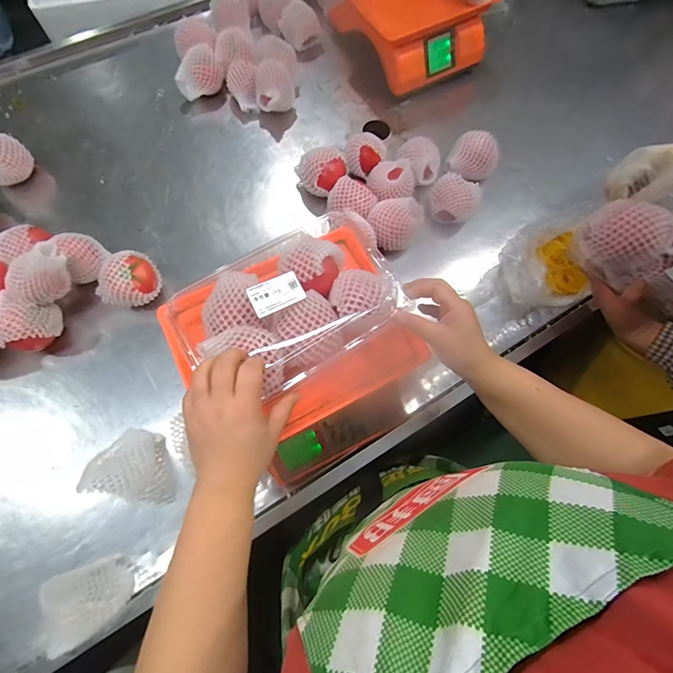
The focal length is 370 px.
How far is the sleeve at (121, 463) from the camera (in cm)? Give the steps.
Opposite edges: (76, 485), (176, 485)
Physical span ≈ 13.9 cm
Span in pixels = 176 - 76 = 100 px
Distance from the camera = focal length · physical span / span in pixels = 370 · 13.9 / 100 = 51.4 cm
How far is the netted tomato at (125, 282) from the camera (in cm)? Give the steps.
Opposite edges: (97, 279), (162, 279)
Physical span ≈ 10.6 cm
Span in pixels = 162 - 97 = 65 px
Distance from the camera = focal length · physical span / span in pixels = 370 · 10.6 / 65 = 60.3 cm
